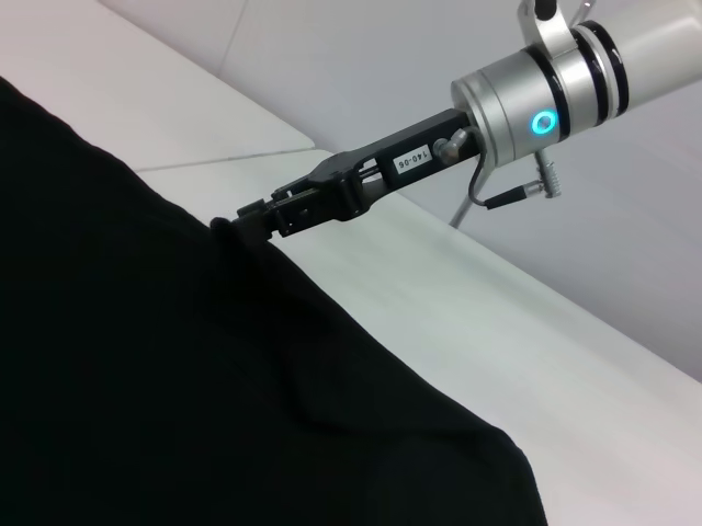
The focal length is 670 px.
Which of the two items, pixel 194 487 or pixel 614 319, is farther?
pixel 614 319

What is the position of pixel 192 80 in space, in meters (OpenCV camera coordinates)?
(-0.190, -0.235, 0.846)

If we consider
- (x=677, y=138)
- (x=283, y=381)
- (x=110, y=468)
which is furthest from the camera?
(x=677, y=138)

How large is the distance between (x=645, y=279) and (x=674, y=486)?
0.32 meters

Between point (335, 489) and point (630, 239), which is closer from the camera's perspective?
point (335, 489)

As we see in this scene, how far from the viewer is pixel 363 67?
2.793 ft

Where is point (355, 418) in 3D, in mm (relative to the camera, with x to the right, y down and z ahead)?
(7, 89, 393)

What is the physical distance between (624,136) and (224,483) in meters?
0.63

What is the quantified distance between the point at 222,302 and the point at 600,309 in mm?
540

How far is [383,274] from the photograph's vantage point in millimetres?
611

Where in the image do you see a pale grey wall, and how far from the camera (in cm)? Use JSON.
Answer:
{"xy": [362, 54], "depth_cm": 84.8}

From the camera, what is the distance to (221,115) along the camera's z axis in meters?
0.78

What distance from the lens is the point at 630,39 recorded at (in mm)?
336

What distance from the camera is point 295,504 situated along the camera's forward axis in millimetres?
317

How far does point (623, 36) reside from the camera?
1.106 ft

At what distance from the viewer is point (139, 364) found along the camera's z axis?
34.8 cm

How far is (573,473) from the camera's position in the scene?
0.46m

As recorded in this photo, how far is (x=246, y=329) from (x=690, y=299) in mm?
576
